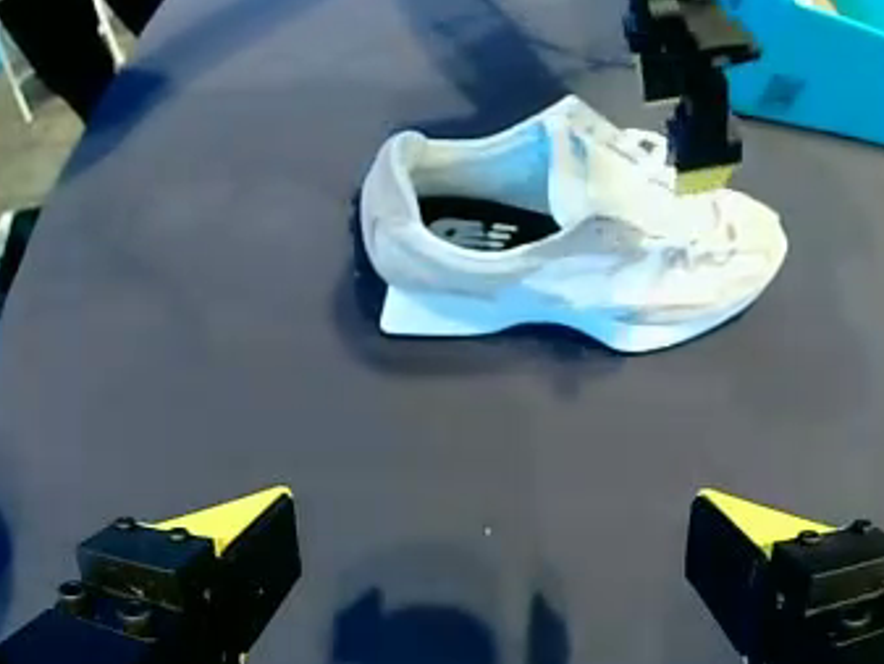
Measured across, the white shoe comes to 13.2 centimetres.
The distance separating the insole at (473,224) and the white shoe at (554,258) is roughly 7.7 centimetres.
